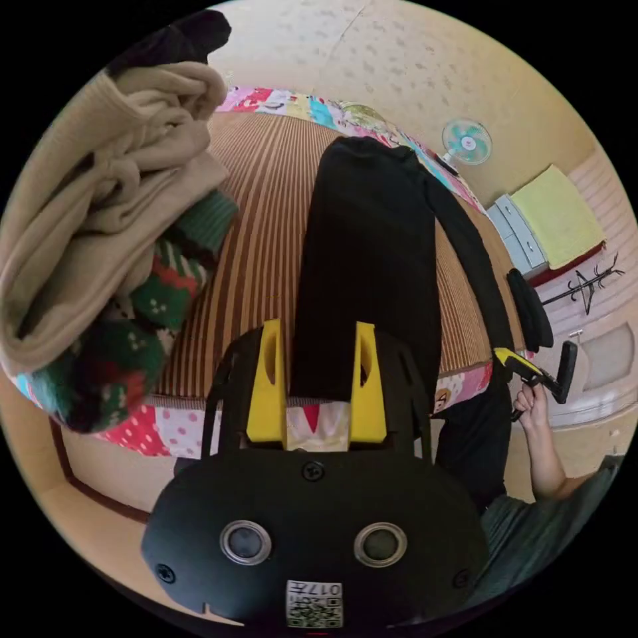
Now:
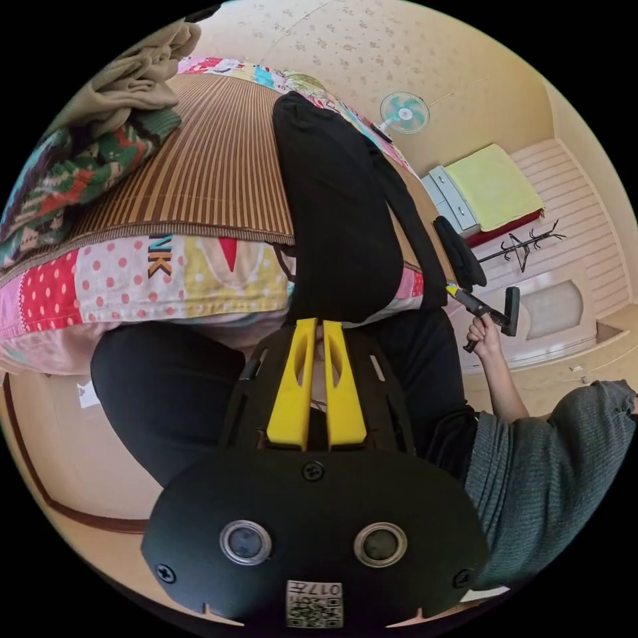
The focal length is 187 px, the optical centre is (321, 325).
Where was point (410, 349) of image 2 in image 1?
[465, 432]
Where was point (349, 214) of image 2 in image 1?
[431, 325]
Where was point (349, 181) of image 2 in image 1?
[432, 268]
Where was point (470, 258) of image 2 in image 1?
[540, 319]
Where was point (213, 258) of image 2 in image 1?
[298, 422]
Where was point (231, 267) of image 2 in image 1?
[314, 427]
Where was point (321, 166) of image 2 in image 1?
[403, 254]
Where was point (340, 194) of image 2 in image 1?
[424, 295]
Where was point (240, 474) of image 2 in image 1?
on the gripper
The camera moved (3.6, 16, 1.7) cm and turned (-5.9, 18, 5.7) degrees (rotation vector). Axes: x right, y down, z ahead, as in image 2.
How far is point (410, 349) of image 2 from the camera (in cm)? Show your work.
In image 1: (465, 432)
Lens distortion: too large to triangulate
Depth ≈ 53.4 cm
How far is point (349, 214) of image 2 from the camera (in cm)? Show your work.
In image 1: (431, 325)
Lens distortion: too large to triangulate
Depth ≈ 31.2 cm
